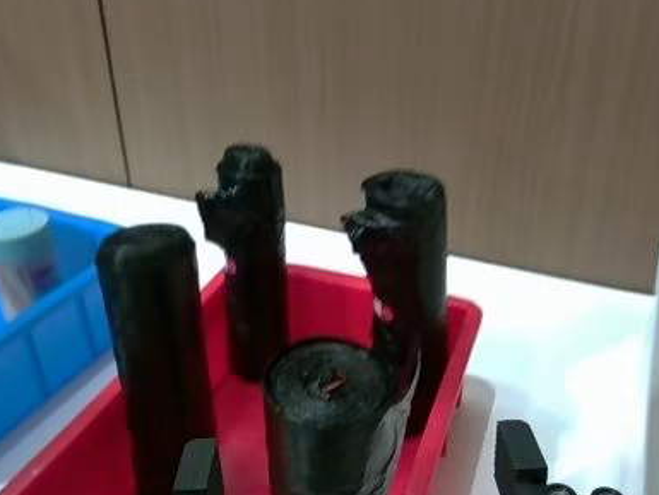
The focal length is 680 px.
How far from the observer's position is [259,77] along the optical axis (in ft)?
2.039

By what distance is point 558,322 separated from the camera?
0.533m

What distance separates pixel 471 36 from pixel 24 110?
0.512m

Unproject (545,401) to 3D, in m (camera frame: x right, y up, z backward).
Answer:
(0.146, -0.104, -0.454)

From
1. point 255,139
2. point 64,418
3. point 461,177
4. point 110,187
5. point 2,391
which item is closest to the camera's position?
point 2,391

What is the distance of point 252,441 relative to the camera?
16.44 inches

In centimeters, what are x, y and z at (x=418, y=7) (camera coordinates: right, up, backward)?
(7.1, 19.2, -53.4)

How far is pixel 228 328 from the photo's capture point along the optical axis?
17.83 inches

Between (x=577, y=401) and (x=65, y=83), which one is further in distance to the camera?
(x=65, y=83)

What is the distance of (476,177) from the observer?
58.1 centimetres

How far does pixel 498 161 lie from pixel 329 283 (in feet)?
0.674

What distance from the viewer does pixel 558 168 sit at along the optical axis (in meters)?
0.548

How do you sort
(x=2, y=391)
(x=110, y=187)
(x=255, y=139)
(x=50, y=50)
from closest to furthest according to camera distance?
(x=2, y=391) → (x=255, y=139) → (x=50, y=50) → (x=110, y=187)

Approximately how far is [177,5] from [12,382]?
37.3 centimetres

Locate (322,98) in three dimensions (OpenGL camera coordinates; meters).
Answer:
(-0.006, 0.134, -0.606)

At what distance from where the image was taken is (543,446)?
1.378 ft

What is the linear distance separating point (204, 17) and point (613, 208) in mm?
396

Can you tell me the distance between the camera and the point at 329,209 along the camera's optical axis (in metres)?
0.659

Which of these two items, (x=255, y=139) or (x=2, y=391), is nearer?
(x=2, y=391)

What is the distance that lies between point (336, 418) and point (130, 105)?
56.8cm

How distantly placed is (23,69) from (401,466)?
59.7cm

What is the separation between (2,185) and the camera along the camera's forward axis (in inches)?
29.71

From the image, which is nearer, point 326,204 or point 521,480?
point 521,480
